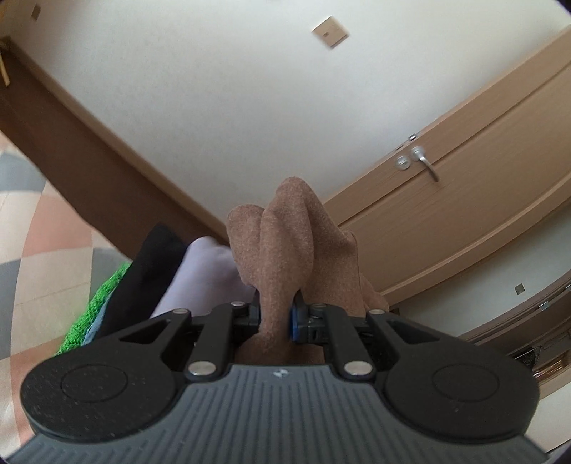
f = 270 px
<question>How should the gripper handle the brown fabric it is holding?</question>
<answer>Keep a firm pinch on the bunched fabric and lift it slowly so it doesn't slip or drag the other cloths along.</answer>
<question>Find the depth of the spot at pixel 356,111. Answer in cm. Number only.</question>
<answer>88.6</answer>
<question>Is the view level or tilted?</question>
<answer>Strongly tilted</answer>
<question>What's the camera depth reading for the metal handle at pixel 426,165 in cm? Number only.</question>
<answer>83.9</answer>
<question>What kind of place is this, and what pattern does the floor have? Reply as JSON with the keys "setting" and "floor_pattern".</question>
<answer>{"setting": "indoor room", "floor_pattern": "checkered"}</answer>
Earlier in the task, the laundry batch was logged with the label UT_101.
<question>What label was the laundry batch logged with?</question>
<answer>The laundry batch was logged with the label UT_101.</answer>
